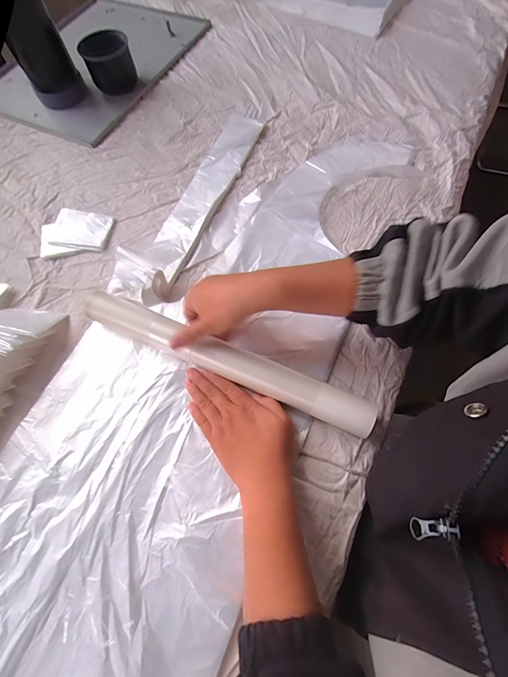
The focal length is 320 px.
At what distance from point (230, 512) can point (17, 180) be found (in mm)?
632

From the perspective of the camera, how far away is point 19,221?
1.662 feet

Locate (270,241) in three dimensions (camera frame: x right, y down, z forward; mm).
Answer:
(25, -140, 457)

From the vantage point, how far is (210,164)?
1.727 feet

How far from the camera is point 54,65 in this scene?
1.889 ft

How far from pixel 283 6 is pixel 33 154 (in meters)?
0.621

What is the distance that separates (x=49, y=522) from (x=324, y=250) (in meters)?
0.458

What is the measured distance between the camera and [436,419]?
0.611ft

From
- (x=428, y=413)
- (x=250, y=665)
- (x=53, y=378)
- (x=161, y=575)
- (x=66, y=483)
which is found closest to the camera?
(x=428, y=413)

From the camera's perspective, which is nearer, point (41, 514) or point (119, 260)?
point (41, 514)

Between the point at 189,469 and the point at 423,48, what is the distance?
2.807 feet

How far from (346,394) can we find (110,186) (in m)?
0.501

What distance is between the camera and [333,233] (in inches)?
18.42

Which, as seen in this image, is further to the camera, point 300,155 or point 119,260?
point 300,155

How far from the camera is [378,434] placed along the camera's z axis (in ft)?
1.185

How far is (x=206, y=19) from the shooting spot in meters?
0.703

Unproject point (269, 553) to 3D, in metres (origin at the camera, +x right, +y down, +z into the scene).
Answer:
(0.012, 0.173, 0.258)

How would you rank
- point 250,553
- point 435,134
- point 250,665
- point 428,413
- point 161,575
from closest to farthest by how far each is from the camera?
point 428,413, point 250,665, point 250,553, point 161,575, point 435,134

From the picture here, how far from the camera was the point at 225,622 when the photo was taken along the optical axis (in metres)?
0.292

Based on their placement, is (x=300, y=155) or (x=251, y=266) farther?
(x=300, y=155)

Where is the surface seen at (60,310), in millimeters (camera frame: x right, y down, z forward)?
(-269, -40, 441)

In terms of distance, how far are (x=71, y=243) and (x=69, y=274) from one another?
5.0 cm

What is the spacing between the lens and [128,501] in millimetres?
338
